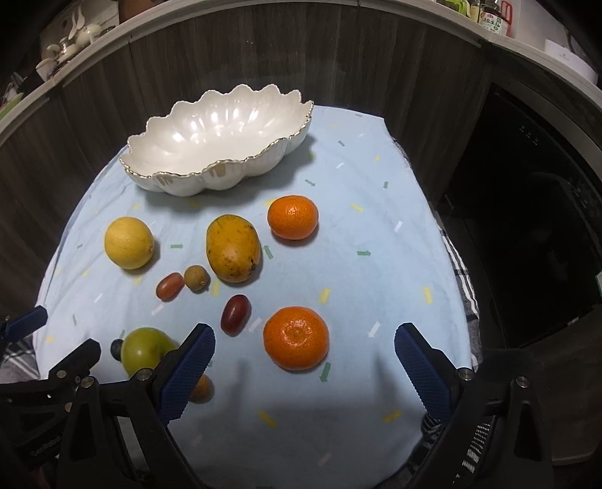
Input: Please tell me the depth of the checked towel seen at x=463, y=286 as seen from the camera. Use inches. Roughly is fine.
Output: That's 8 inches.
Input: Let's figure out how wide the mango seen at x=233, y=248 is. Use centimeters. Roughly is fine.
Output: It's about 5 centimeters across.
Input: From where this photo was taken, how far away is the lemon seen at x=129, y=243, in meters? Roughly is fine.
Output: The lemon seen at x=129, y=243 sits about 0.18 meters away.
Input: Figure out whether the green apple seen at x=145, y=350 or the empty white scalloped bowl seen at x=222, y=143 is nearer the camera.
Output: Pretty sure it's the green apple.
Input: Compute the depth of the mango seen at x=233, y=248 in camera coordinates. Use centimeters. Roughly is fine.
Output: The depth is 18 centimeters.
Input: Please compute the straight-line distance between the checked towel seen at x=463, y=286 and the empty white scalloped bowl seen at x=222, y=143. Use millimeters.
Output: That's roughly 388 millimeters.
